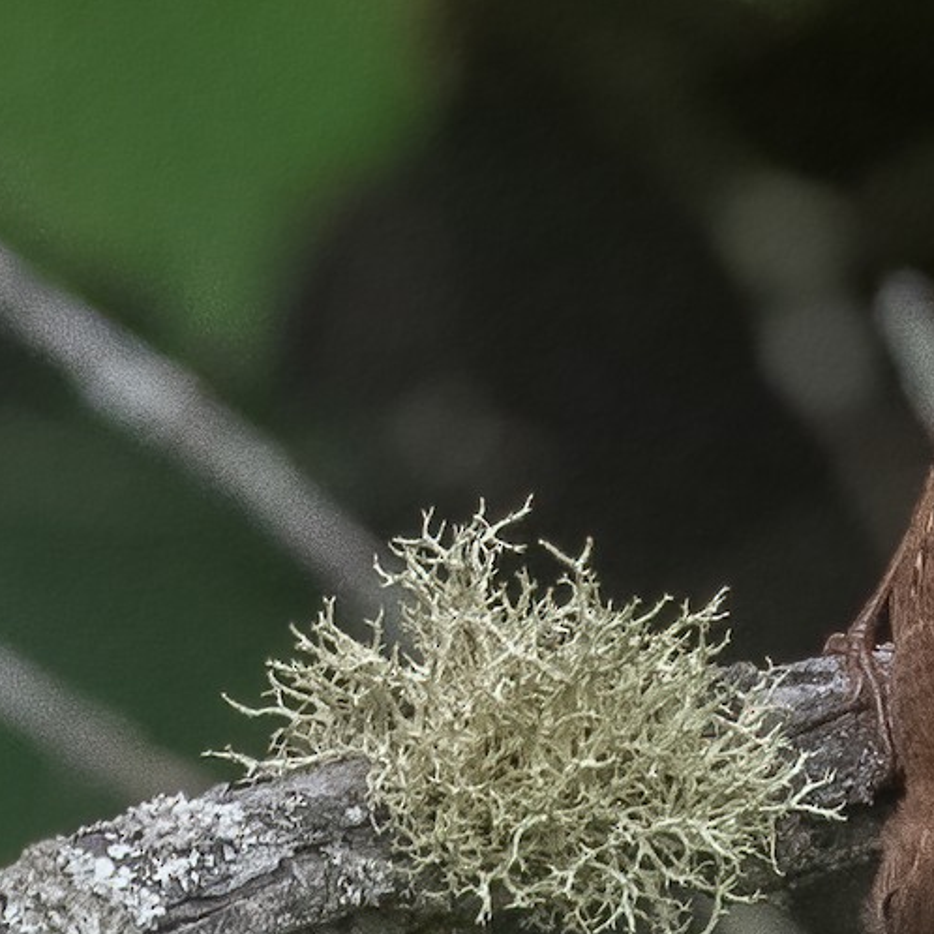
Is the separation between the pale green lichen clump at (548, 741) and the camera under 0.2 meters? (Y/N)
N.

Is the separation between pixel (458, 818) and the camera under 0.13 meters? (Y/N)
N.

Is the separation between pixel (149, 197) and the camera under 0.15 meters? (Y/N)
N.

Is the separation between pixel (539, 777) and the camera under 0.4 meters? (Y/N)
Y.

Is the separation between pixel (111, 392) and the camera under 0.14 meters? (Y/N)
N.

